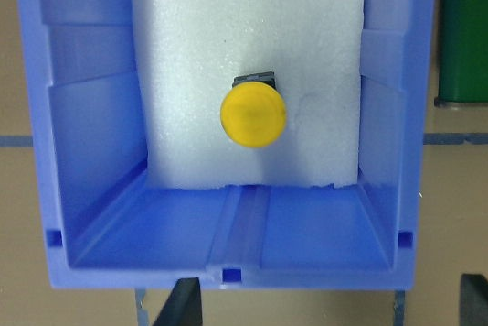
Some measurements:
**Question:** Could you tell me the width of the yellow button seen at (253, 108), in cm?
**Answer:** 4 cm

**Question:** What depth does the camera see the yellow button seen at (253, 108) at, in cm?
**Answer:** 25 cm

